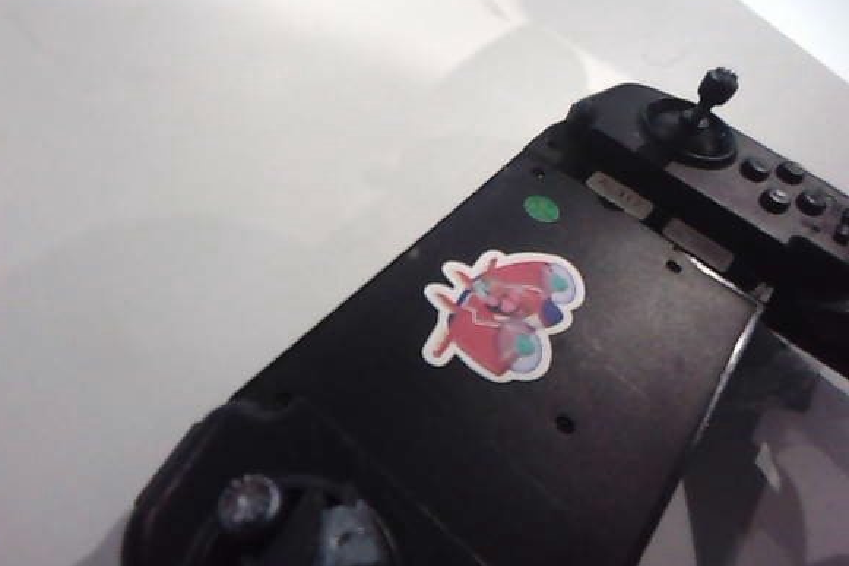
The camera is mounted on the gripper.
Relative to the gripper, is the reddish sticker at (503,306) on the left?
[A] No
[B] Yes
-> [A]
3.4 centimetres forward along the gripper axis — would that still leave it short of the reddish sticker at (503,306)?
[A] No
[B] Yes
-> [B]
